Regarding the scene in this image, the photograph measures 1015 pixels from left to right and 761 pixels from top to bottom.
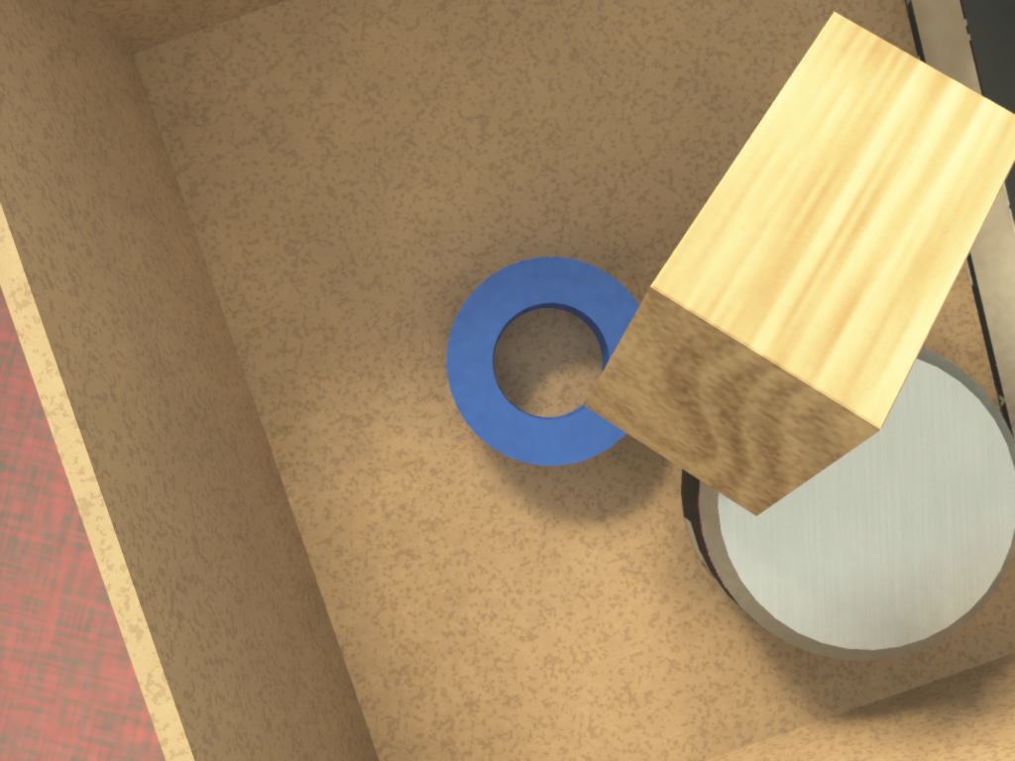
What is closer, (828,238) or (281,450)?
(828,238)

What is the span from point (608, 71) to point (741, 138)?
0.044 m

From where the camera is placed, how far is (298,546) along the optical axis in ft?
0.903

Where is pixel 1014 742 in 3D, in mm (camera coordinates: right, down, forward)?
(124, 88, 235)

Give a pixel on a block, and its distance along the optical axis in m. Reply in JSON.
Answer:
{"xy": [811, 271], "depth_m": 0.181}

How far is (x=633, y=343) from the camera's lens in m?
0.195

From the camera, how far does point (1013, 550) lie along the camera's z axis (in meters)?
0.249

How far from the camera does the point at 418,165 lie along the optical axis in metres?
0.282

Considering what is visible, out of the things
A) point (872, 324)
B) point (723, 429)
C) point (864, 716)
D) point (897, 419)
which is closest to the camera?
point (872, 324)

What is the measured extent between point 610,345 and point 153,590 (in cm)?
13.7

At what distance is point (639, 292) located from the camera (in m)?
0.282

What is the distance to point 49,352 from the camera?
0.165 meters

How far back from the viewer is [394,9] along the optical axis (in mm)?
282

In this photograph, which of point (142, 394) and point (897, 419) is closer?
point (142, 394)

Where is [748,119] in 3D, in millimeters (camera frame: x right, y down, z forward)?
(71, -77, 282)

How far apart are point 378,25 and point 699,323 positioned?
159 millimetres

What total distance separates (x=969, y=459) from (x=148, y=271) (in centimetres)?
21.0

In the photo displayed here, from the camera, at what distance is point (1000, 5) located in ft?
0.827
